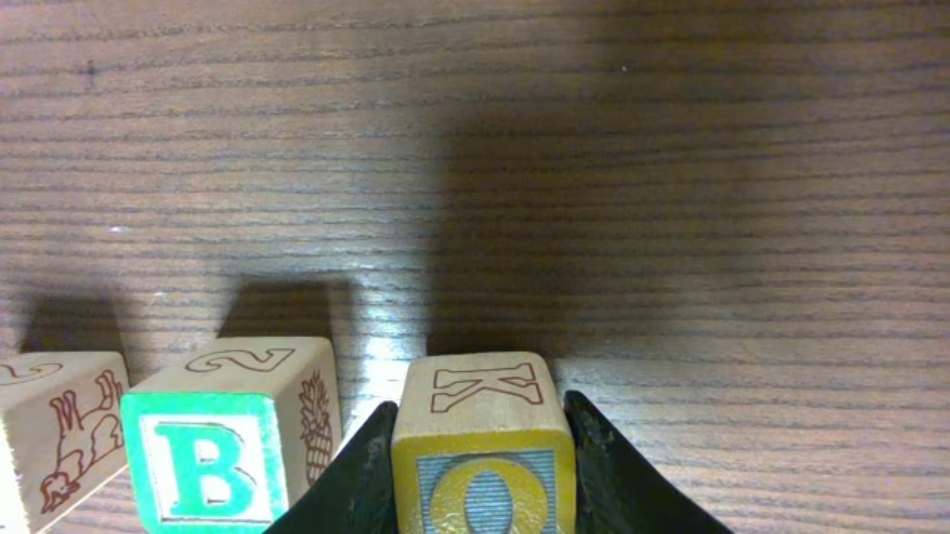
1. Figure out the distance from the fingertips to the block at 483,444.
~0.018 meters
